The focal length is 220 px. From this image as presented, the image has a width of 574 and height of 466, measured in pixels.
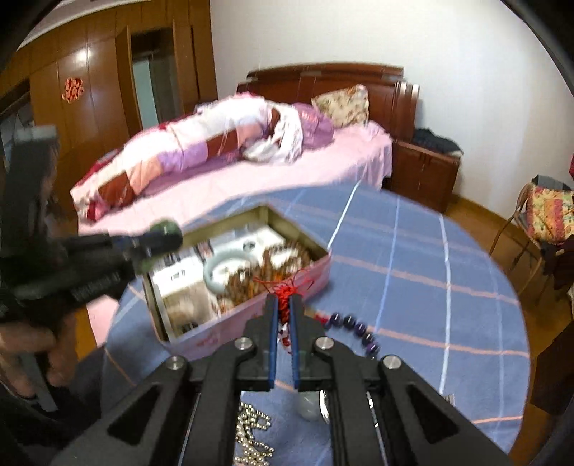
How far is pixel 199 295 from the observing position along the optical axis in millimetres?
246

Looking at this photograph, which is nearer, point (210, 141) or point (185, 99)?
point (210, 141)

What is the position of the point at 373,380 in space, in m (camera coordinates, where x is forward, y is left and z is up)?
(0.062, -0.033, -0.048)

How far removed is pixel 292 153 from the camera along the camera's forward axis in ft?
3.14

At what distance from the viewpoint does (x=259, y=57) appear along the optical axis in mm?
1854

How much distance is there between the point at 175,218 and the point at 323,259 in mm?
586

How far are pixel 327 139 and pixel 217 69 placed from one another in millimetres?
2508

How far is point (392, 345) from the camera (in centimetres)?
18.6

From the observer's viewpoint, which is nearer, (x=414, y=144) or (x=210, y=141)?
(x=210, y=141)

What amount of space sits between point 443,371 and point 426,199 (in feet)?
5.18

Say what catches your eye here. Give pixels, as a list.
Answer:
- silver bead necklace [251, 437]
- pale jade bangle [226, 264]
- red-corded pendant necklace [285, 292]

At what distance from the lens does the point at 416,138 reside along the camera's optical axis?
1.28 metres

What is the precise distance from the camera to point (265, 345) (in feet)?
0.26

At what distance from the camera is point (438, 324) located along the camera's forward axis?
19.0cm

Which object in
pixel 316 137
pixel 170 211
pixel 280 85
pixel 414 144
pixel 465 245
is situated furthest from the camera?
pixel 280 85

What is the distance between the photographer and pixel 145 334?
201 millimetres

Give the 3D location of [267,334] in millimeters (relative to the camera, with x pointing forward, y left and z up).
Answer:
(87, 5, -37)

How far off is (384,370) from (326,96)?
1889mm
